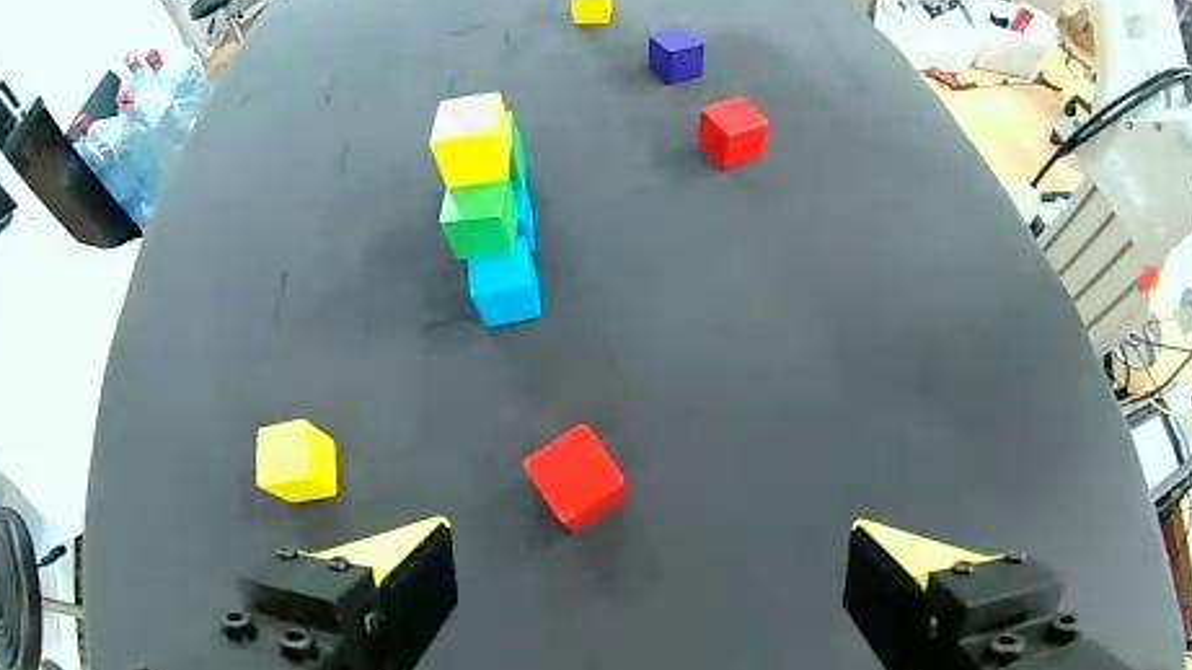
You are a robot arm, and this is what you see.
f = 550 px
[INFO] the blue cube at pixel x=505, y=291 to the yellow cube at pixel x=293, y=448 dist: 13 centimeters
[INFO] width of the red cube at pixel x=575, y=472 in scene: 3 centimeters
[INFO] the blue cube at pixel x=505, y=291 est. width: 3 centimeters
